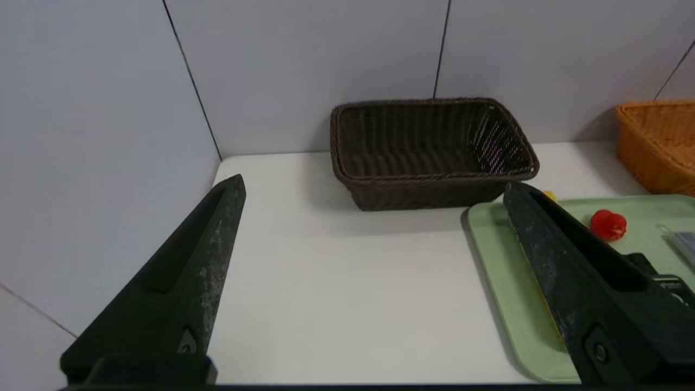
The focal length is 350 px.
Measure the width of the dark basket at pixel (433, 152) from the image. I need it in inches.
Looks like 7.3 inches.

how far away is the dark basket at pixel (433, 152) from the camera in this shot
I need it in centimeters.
Close to 64.3 centimeters.

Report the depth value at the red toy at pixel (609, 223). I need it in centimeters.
It's roughly 49.4 centimeters from the lens.

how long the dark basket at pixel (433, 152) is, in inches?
Probably 11.5 inches.

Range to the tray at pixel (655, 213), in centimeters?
Roughly 54.0 centimeters from the viewpoint.

